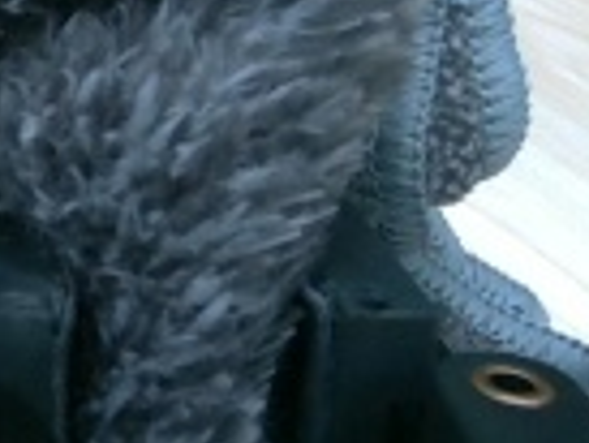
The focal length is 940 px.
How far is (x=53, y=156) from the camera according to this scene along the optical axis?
0.08 meters

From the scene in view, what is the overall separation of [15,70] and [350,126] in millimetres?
29

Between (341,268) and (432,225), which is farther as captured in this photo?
(432,225)

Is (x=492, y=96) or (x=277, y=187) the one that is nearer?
(x=277, y=187)

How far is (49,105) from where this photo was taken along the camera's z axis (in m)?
0.08

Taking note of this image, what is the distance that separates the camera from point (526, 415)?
0.07m

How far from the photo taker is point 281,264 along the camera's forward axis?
0.08 metres

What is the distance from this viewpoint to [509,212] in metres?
0.28

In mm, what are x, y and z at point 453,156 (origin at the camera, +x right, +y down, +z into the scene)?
(19, -8, 126)

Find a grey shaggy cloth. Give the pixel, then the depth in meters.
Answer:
(113, 66), 0.076 meters

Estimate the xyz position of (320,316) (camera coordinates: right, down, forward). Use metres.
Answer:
(0.002, 0.008, 0.079)

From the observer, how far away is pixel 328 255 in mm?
87

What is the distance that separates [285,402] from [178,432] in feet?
0.04

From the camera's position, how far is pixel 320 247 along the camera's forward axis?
83 mm

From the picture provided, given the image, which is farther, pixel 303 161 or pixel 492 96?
pixel 492 96

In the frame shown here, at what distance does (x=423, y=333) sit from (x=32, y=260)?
1.31 inches

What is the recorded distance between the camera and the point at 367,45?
78mm
